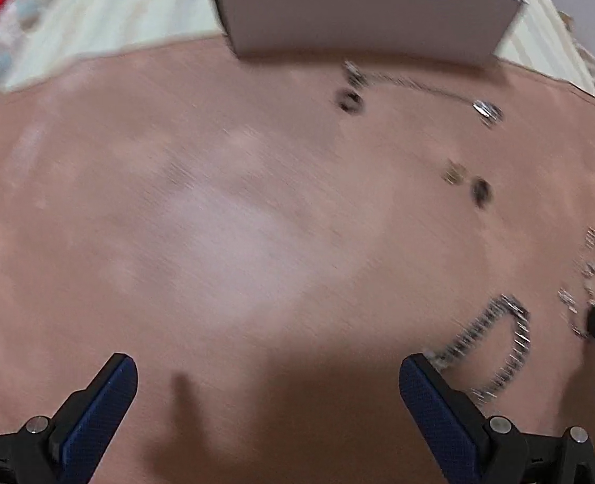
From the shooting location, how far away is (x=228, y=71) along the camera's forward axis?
0.576 ft

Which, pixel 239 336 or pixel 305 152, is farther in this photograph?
pixel 305 152

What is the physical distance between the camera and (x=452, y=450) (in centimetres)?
6.6

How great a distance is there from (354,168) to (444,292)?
7.6cm

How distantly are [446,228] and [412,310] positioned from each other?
45 millimetres

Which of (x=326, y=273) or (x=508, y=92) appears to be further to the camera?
(x=508, y=92)

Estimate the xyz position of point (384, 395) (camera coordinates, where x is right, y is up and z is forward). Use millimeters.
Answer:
(41, -69, 134)

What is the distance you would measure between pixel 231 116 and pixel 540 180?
0.633ft

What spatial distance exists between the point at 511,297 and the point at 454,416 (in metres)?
0.104

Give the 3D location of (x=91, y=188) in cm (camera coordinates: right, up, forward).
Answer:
(-11.8, 3.3, 15.8)

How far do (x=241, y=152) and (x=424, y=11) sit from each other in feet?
0.442

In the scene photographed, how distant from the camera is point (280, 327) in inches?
5.55

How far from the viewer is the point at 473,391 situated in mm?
133

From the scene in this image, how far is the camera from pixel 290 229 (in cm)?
15.2

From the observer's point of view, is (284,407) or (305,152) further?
(305,152)

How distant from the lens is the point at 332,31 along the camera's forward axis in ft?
0.531

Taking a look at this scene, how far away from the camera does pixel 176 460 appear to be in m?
0.124

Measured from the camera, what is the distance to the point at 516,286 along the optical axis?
145mm

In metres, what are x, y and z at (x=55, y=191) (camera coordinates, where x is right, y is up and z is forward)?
(-0.148, 0.034, 0.158)

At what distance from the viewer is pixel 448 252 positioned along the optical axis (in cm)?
14.9

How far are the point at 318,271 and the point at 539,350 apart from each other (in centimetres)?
13.6
